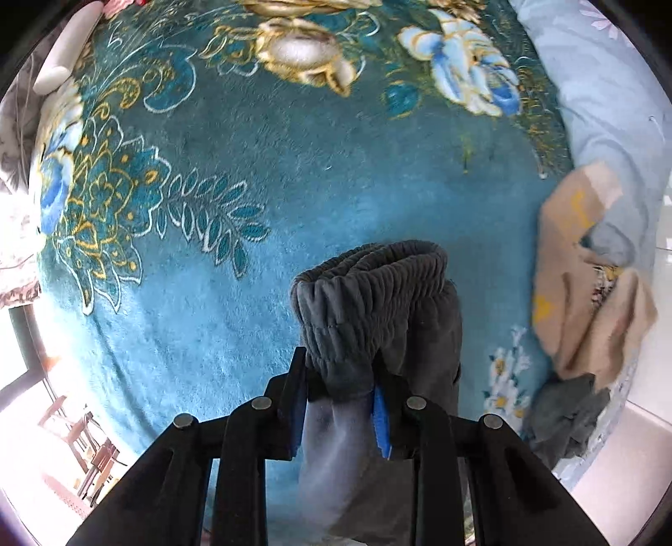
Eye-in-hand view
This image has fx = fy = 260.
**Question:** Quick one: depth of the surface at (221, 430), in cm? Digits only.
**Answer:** 6.6

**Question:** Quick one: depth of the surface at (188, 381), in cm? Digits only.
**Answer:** 20.0

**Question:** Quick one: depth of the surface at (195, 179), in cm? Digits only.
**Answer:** 17.8

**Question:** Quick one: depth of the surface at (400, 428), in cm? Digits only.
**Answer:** 6.8

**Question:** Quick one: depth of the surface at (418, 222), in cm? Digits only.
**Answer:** 22.6

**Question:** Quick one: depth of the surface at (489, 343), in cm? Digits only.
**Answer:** 27.0

